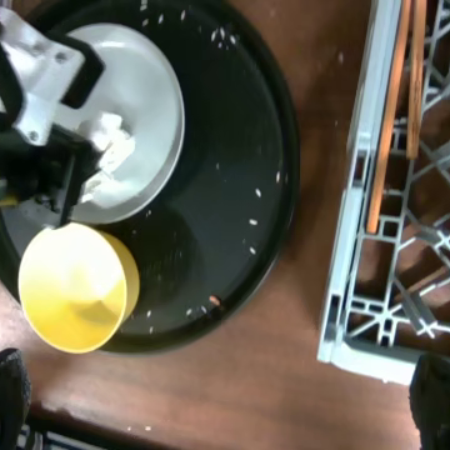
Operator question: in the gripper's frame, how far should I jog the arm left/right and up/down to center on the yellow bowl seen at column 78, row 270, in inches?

left by 5.8, down by 5.8

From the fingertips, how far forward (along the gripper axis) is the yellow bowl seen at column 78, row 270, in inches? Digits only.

11.5

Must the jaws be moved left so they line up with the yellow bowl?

Yes.

